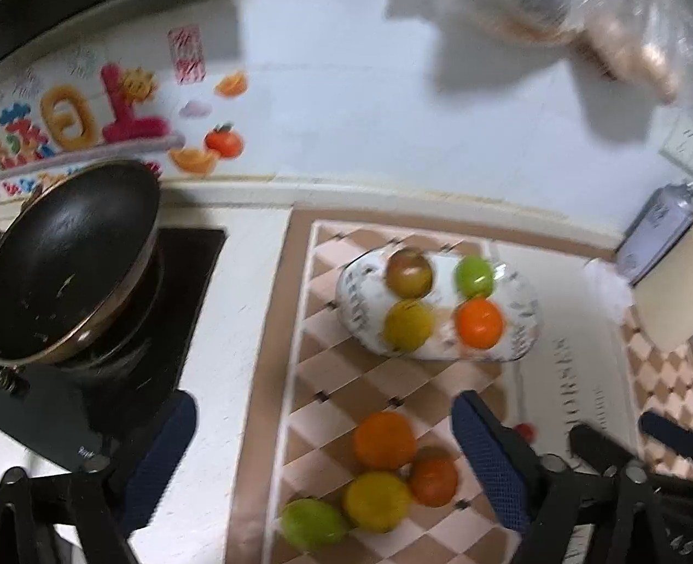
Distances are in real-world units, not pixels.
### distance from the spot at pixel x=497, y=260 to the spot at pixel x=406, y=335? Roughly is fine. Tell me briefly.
Straight line: 24 cm.

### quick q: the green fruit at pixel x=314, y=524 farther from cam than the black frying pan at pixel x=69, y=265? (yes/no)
No

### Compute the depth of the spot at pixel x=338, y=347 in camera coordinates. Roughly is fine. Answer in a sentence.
It's about 40 cm away.

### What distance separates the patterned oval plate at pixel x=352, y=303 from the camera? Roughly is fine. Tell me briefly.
Approximately 42 cm.

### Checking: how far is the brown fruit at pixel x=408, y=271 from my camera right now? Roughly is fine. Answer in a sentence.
It's roughly 39 cm from the lens.

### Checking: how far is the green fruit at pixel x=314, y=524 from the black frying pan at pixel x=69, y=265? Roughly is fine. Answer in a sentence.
I'd say 46 cm.

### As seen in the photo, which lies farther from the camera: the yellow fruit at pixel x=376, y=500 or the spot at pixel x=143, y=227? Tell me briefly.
Looks like the spot at pixel x=143, y=227.

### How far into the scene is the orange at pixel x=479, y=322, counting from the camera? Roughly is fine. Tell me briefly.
Maybe 37 cm.

